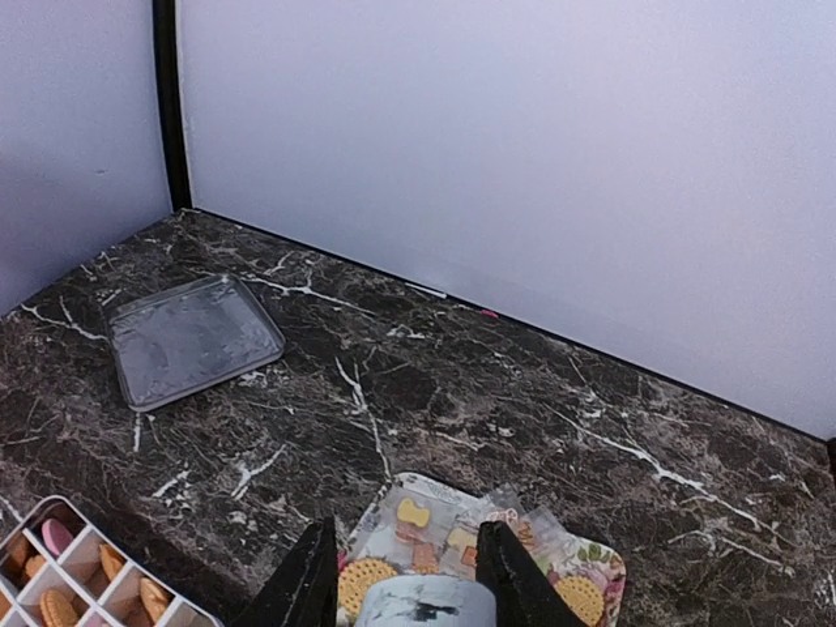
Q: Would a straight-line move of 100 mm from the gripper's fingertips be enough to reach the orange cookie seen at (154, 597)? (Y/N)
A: N
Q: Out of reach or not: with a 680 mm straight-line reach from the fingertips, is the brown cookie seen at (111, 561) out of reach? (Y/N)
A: N
